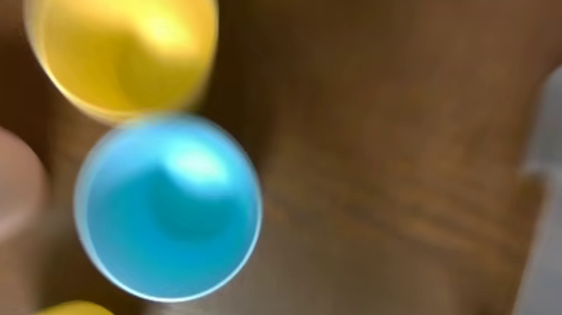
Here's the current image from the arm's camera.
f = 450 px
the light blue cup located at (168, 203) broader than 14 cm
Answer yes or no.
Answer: no
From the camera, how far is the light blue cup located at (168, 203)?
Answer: 10.5 in
